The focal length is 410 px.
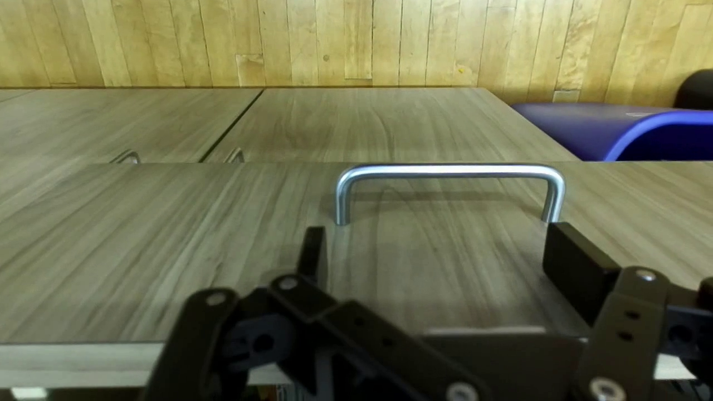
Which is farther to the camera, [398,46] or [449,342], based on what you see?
[398,46]

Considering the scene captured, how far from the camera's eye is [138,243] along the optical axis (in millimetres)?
191

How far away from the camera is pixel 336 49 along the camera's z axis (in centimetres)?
85.3

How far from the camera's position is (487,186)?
24.4cm

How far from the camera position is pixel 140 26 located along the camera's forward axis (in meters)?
0.820

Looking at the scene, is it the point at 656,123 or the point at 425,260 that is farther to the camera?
the point at 656,123

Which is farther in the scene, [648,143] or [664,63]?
[664,63]

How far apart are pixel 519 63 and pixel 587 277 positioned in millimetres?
853

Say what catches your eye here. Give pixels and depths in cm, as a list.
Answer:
- metal bar handle [452,171]: 19.3 cm
- drawer [166,250]: 18.5 cm

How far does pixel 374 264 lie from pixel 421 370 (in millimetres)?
99

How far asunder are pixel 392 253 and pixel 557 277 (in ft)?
0.218

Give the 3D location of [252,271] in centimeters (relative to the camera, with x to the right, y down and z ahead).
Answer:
(-4.5, 3.0, 17.2)

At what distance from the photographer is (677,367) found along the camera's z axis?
12.8cm

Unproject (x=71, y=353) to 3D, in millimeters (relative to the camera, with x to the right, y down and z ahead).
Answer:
(-97, 52, 138)

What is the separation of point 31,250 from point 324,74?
29.59 inches

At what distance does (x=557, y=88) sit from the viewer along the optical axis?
0.902 metres

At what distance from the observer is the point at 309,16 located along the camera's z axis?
823mm

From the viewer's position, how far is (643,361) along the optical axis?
0.257 ft
